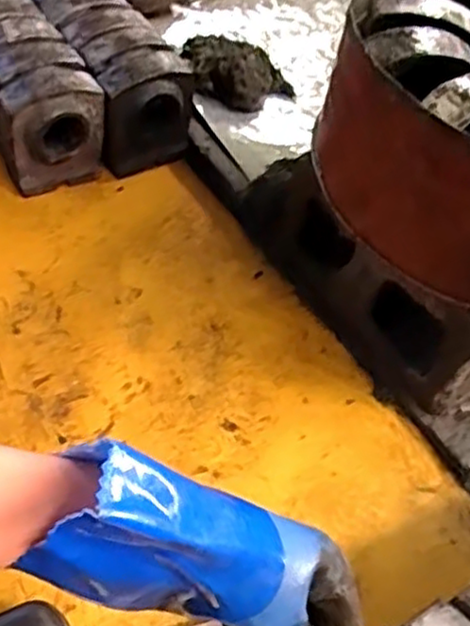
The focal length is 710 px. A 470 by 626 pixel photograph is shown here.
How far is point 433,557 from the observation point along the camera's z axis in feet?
2.837

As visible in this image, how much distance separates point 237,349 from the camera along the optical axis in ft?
3.331

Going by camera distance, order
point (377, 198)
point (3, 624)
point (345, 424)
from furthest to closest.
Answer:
point (345, 424) > point (377, 198) > point (3, 624)

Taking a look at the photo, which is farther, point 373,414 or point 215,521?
point 373,414

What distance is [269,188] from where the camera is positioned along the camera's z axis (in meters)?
1.144

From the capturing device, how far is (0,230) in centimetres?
110.4

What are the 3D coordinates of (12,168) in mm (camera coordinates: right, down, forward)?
(-352, -226, 1126)

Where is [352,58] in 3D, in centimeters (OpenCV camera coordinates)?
(13.4, -29.2, 86.5)

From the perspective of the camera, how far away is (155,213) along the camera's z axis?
3.812 ft

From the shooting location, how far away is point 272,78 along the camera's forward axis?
1353mm

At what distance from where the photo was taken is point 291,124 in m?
1.320

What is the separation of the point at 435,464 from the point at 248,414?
0.831 ft

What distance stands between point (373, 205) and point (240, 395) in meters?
0.299

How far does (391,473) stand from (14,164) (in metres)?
0.725

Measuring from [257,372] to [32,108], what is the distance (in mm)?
507

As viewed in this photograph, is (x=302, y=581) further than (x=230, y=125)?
No

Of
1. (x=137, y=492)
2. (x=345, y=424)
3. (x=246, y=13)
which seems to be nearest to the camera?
(x=137, y=492)

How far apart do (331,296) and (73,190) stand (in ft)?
1.546

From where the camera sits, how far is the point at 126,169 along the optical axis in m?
1.207

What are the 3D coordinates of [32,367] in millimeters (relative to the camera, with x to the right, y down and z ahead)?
(-276, 75, 949)

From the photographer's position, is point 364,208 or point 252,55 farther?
point 252,55

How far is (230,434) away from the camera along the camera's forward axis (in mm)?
928

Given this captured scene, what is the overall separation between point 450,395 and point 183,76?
623 mm
